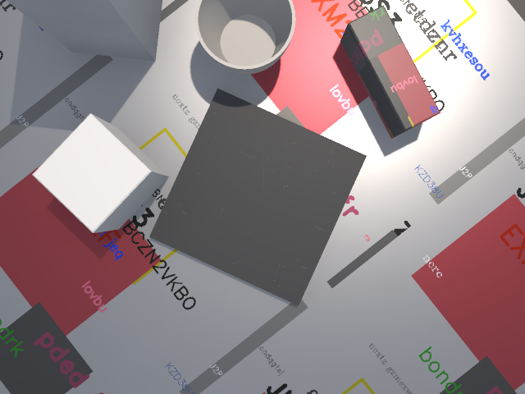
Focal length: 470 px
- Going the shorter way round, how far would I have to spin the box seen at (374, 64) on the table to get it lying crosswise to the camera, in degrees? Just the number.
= 63
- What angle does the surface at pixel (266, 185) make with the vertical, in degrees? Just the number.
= 90
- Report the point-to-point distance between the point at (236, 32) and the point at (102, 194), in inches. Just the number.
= 5.2
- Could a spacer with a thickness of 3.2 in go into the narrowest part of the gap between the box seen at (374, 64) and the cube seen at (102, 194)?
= yes
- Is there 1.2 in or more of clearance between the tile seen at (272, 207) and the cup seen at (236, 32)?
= no
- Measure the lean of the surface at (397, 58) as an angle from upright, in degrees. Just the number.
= 90
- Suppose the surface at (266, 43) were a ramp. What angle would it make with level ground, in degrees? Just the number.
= 0
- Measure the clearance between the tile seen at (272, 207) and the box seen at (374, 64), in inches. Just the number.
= 0.8
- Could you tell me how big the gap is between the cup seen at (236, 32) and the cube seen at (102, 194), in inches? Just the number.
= 2.7
